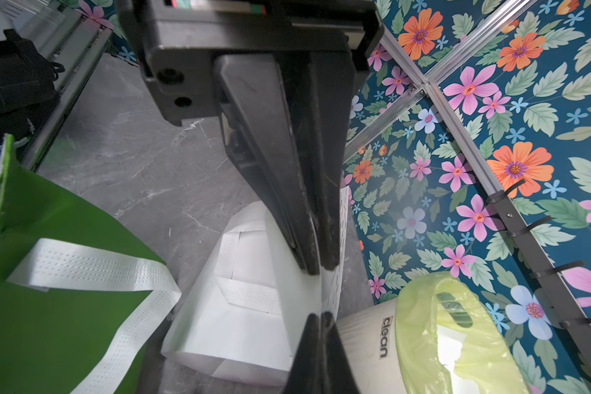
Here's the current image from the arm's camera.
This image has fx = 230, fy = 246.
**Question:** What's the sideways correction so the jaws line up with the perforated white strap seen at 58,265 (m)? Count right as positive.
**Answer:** -0.156

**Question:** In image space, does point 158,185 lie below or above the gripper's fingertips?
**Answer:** above

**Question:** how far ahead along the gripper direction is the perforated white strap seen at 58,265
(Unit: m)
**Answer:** 0.041

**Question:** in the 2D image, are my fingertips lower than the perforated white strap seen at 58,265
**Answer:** yes

